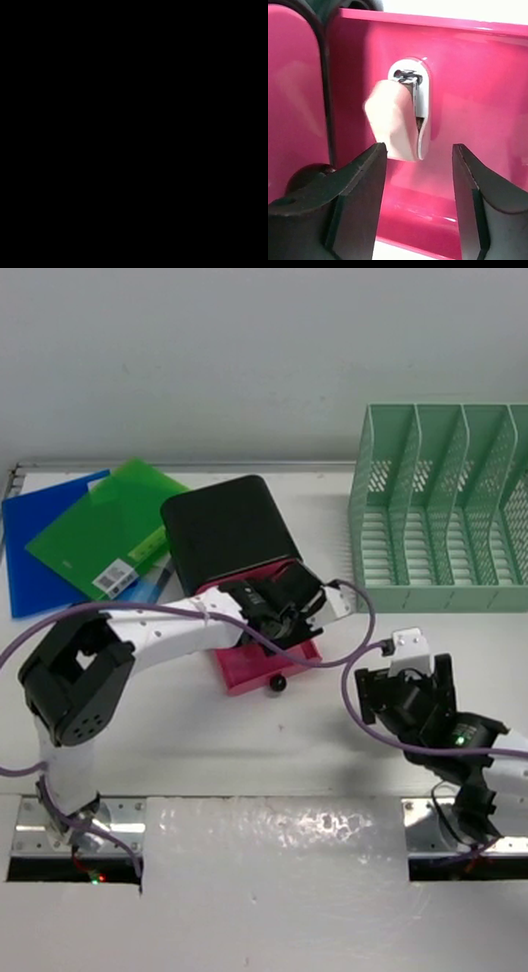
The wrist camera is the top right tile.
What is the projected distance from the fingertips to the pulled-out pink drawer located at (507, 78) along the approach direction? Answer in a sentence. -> For the fingertips to be even with the pulled-out pink drawer located at (507, 78), the arm must advance 0.048 metres.
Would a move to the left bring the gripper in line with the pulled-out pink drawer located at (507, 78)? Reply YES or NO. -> NO
